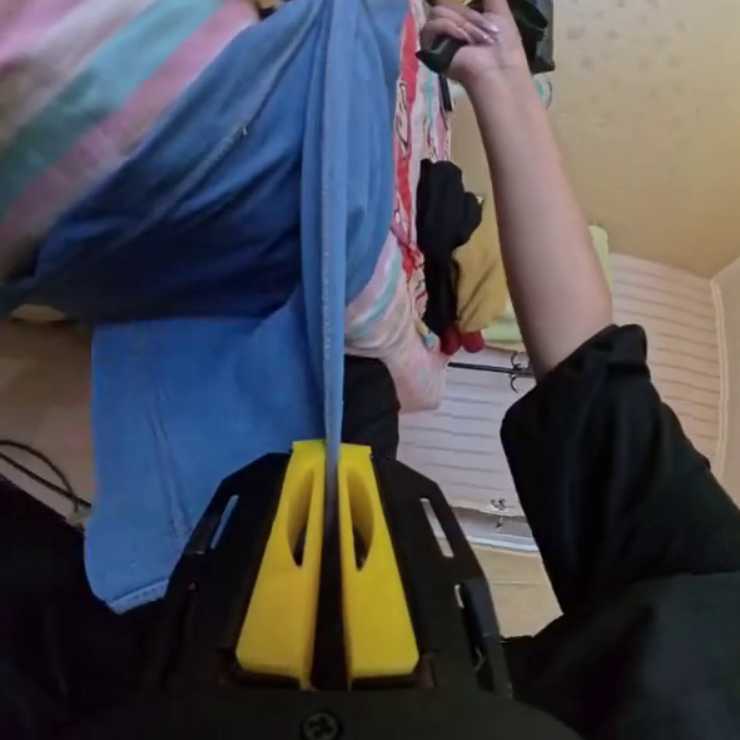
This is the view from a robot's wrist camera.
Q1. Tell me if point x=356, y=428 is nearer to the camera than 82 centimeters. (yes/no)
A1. Yes.

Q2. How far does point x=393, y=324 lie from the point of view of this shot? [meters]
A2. About 0.567 meters.

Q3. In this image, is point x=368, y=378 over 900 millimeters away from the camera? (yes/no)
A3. No.

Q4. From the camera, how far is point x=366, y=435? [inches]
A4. About 19.4 inches.

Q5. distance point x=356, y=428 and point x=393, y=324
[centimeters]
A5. About 18.1 centimeters.

